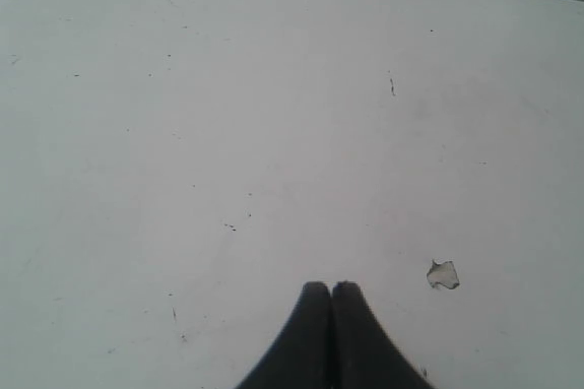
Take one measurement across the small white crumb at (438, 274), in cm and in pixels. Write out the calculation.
Physical size ≈ 1.9 cm
Edge pixels: (427, 274), (457, 274)
Apparent size = 457 - 427 = 30 px
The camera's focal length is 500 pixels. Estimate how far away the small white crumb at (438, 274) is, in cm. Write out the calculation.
Distance from the camera = focal length · physical size / apparent size = 500 · 1.9 / 30 = 31.7 cm
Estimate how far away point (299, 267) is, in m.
0.297
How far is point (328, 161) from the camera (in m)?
0.366
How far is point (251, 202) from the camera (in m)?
0.329
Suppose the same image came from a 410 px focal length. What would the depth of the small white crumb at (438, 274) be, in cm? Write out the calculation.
Distance from the camera = focal length · physical size / apparent size = 410 · 1.9 / 30 = 26.0 cm
